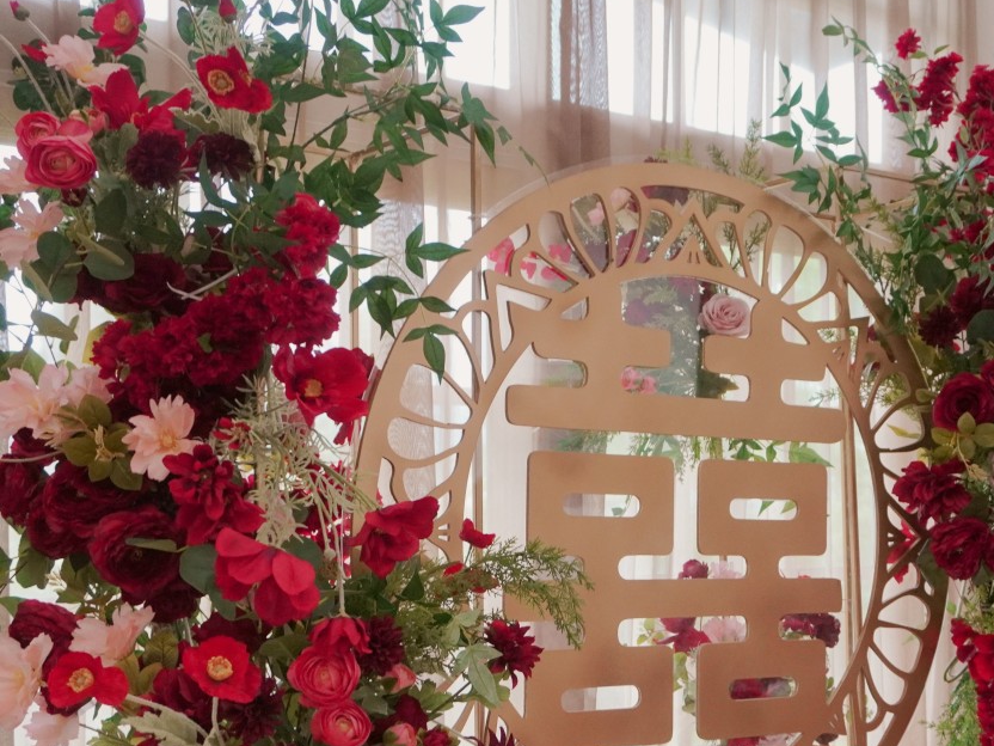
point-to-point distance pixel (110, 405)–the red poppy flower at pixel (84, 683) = 0.19 m.
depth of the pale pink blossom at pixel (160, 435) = 1.20 m.
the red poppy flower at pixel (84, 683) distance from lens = 1.18 m.
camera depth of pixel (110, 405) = 1.24 m.
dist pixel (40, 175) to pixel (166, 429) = 0.19 m.
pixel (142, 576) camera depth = 1.22 m.
